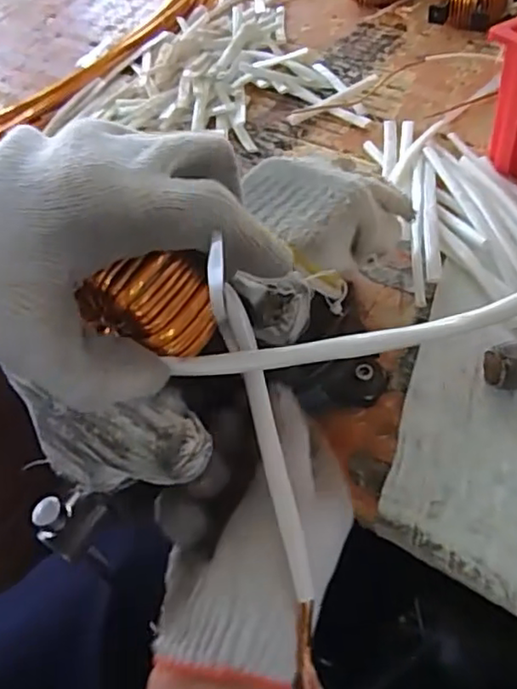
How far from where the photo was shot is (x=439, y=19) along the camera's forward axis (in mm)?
657

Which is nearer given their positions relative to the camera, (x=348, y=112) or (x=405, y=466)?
(x=405, y=466)

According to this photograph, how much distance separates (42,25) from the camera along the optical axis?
80.4cm

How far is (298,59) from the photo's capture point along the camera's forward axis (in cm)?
63.2

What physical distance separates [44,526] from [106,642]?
185mm

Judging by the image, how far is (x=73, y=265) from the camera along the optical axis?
232 mm

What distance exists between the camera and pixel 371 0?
0.708m

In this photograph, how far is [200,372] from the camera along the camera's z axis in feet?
0.872

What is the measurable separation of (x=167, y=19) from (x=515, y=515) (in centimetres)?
62.6

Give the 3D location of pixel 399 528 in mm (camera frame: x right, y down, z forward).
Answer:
(78, 99, 349)

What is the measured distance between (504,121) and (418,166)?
7.5 centimetres

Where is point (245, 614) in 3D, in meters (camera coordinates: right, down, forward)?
(-0.005, 0.115, 0.283)

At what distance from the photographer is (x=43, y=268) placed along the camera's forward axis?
227mm

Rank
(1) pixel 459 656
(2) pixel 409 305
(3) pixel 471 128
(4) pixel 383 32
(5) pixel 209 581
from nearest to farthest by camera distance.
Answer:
(5) pixel 209 581 → (2) pixel 409 305 → (3) pixel 471 128 → (4) pixel 383 32 → (1) pixel 459 656

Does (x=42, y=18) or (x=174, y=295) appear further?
(x=42, y=18)

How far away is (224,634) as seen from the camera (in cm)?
28.3

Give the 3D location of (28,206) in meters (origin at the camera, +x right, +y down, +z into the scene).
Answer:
(-0.082, -0.050, 0.223)

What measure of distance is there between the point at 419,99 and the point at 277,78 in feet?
0.483

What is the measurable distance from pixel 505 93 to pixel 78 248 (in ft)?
1.230

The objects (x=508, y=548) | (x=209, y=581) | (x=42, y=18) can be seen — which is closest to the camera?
(x=209, y=581)

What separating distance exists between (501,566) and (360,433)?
10.3cm

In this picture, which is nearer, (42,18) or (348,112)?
(348,112)

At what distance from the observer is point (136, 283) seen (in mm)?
252
